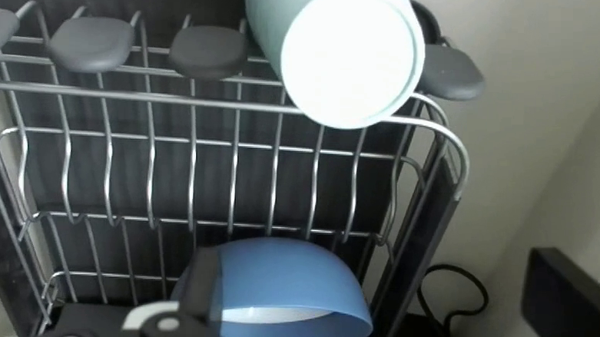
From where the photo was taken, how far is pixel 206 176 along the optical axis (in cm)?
44.6

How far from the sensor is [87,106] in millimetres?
399

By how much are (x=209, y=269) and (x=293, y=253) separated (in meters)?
0.292

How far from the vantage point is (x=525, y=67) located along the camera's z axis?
43.4 cm

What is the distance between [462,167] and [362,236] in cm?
16.0

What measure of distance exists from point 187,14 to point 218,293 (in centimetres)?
27.1

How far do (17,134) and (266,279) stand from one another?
0.705 ft

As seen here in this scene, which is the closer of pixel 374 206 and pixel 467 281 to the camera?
pixel 374 206

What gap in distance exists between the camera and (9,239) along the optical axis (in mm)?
428

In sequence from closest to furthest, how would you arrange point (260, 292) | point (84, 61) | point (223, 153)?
point (84, 61), point (260, 292), point (223, 153)

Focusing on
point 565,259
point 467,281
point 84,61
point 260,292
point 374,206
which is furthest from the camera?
point 467,281

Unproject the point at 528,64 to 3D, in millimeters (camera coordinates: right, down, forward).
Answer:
(168, -76, 432)

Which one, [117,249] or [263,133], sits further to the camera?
[117,249]

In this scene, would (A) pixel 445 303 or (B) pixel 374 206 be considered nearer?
(B) pixel 374 206

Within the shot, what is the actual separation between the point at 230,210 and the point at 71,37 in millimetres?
195

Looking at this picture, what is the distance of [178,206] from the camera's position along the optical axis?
0.467 m

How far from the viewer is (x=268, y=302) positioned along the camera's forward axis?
1.268 feet

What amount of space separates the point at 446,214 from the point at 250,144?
148 millimetres

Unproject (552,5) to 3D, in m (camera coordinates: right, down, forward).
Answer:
(0.172, -0.110, 0.402)

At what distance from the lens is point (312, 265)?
0.422m

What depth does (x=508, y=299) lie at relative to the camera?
22.90 inches

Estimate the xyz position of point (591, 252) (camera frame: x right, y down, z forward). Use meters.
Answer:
(0.231, 0.068, 0.459)

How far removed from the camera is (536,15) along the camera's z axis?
407mm
